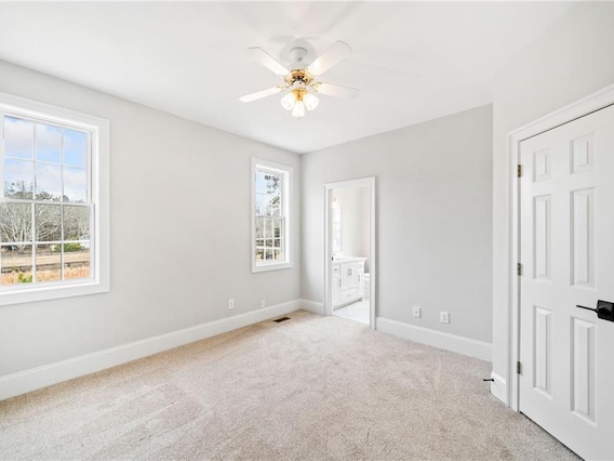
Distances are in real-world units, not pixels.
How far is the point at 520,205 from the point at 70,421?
3747 mm

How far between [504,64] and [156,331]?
430cm

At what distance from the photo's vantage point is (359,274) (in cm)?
577

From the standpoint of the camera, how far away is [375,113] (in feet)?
11.0

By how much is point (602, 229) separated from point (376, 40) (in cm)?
184

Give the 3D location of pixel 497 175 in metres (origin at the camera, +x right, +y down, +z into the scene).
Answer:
(1.65, -0.47, 2.51)

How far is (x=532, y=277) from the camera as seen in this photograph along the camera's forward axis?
6.99 feet

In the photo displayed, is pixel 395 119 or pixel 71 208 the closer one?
pixel 71 208

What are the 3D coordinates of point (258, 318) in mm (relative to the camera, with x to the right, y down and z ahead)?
(-752, 1356, 4307)

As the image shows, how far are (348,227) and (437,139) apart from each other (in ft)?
12.5

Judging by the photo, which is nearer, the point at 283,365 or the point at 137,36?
the point at 137,36

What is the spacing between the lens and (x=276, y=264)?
466 cm

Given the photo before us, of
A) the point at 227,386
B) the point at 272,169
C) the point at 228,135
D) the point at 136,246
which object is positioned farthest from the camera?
the point at 272,169

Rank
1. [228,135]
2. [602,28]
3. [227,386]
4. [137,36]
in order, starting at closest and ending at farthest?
[602,28] < [137,36] < [227,386] < [228,135]

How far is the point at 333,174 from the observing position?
463 centimetres

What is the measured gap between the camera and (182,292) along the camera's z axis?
135 inches

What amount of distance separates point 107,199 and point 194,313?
65.7 inches

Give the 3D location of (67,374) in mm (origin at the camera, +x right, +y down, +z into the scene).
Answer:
(-2231, 1341, 2534)

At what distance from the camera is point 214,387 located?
248 cm

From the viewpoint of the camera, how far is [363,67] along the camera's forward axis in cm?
239

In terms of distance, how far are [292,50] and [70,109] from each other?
2203mm

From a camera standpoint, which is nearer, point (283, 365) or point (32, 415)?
point (32, 415)

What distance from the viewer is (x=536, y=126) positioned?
2074 mm
